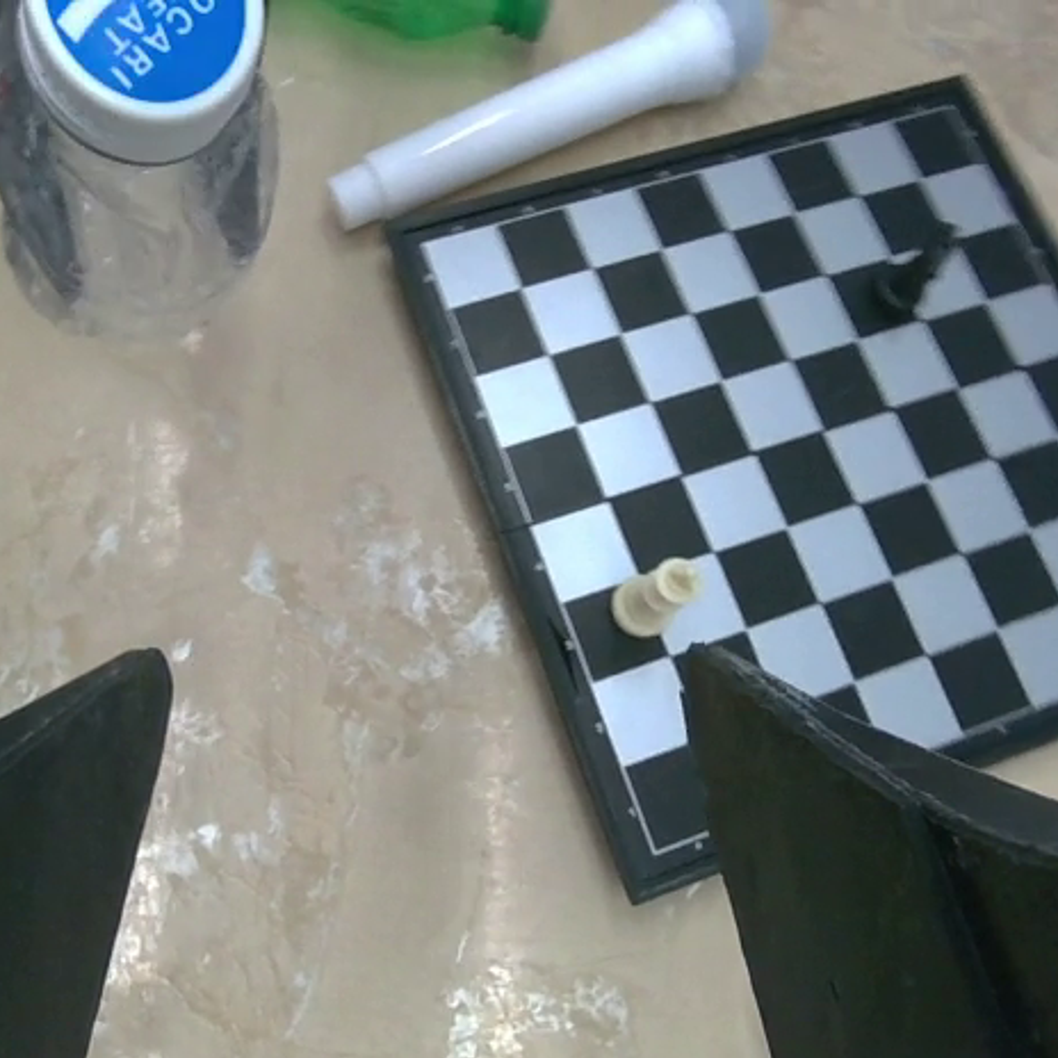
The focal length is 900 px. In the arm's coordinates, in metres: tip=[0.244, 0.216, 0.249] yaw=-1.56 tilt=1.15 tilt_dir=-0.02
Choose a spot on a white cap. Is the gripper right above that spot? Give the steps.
White cap: at (142, 78)
Spot straight below the gripper: (384, 754)
Error right in the image ≈ -0.039 m
Error up in the image ≈ 0.067 m
Image right, in the arm's axes = (cos(yaw), sin(yaw)) = (cos(-1.56), sin(-1.56)) = (0.011, -1.000)
Image up, in the arm's axes = (-sin(yaw), cos(yaw)) = (1.000, 0.011)
Move = error right * image right + error up * image up = -0.039 * (0.011, -1.000) + 0.067 * (1.000, 0.011) = (0.067, 0.040) m
New position = tip + move = (0.244, 0.216) + (0.067, 0.040) = (0.311, 0.256) m
Distance to move = sqrt(0.067^2 + 0.040^2) = 0.078 m
Lined up (within 0.02 m)? 0.078 >= 0.02, so no
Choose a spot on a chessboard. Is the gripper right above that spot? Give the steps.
Chessboard: at (901, 500)
Spot straight below the gripper: (384, 754)
Error right in the image ≈ 0.227 m
Error up in the image ≈ 0.111 m
Image right, in the arm's axes = (cos(yaw), sin(yaw)) = (cos(-1.56), sin(-1.56)) = (0.011, -1.000)
Image up, in the arm's axes = (-sin(yaw), cos(yaw)) = (1.000, 0.011)
Move = error right * image right + error up * image up = 0.227 * (0.011, -1.000) + 0.111 * (1.000, 0.011) = (0.113, -0.226) m
New position = tip + move = (0.244, 0.216) + (0.113, -0.226) = (0.357, -0.010) m
Distance to move = sqrt(0.113^2 + (-0.226)^2) = 0.253 m
Lined up (within 0.02 m)? 0.253 >= 0.02, so no
